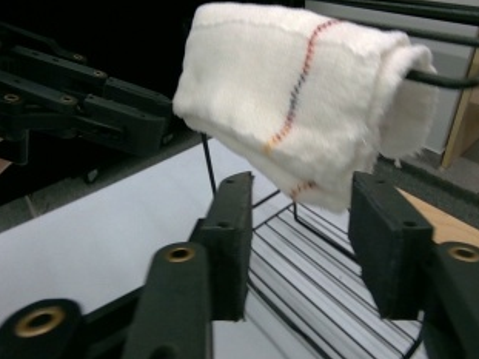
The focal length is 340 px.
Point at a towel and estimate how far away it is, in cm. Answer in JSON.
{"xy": [293, 88], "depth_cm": 14.2}
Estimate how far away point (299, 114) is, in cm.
14.1
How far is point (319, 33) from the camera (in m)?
0.133
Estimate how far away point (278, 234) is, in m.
0.418
